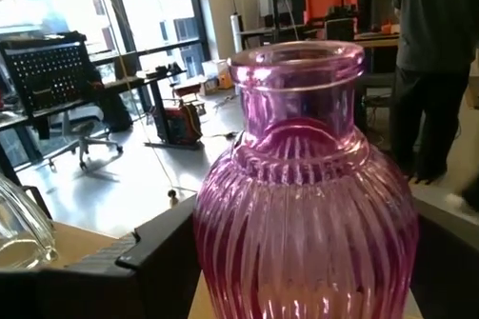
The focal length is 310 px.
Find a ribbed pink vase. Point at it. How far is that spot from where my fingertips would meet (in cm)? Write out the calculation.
Where the fingertips would meet: at (299, 203), depth ≈ 10.9 cm
Ribbed pink vase: at (307, 228), depth ≈ 7.3 cm
Forward = object depth − fingertip depth = 7.3 − 10.9 = -3.6 cm
Right of the fingertips ≈ -0.2 cm
Down from the fingertips ≈ 0.0 cm
Total distance = √(forward² + right² + down²) = √((-3.6)² + (-0.2)² + 0.0²) = 3.6 cm
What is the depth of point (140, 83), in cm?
243.4
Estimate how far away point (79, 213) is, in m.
2.20
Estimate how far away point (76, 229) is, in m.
0.24
